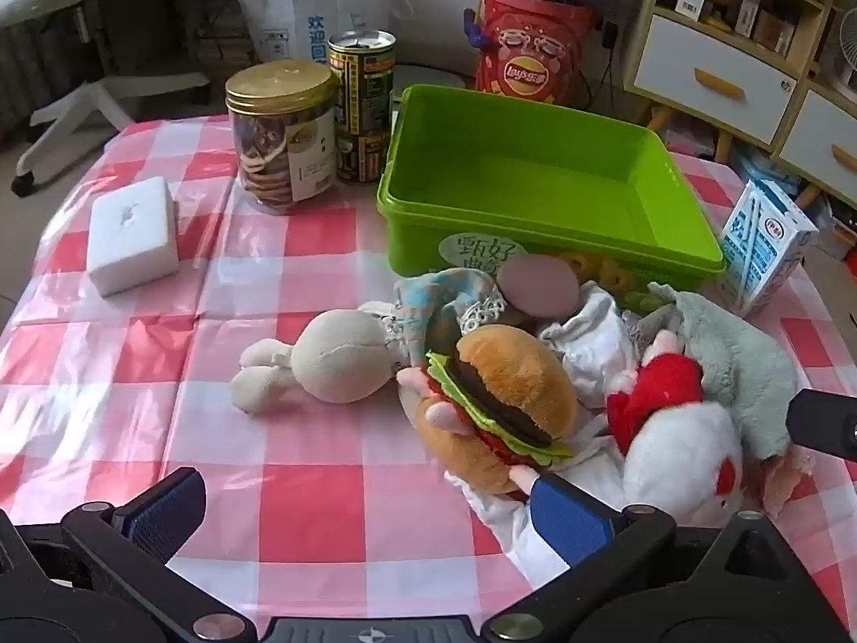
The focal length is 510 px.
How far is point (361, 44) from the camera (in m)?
0.336
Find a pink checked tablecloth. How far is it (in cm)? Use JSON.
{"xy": [251, 432], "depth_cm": 28.7}
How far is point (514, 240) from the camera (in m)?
0.314
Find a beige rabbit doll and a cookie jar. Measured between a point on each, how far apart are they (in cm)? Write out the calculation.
Beige rabbit doll: at (331, 358), depth ≈ 27.6 cm
Cookie jar: at (281, 134), depth ≈ 34.6 cm
Difference across the image ≈ 17.3 cm
Depth difference = 34.6 - 27.6 = 7.0 cm
Distance = √(difference across the image² + depth difference²) = √(17.3² + 7.0²) = 18.7 cm
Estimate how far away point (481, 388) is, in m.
0.222
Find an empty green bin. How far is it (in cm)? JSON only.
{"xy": [540, 175], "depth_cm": 44.7}
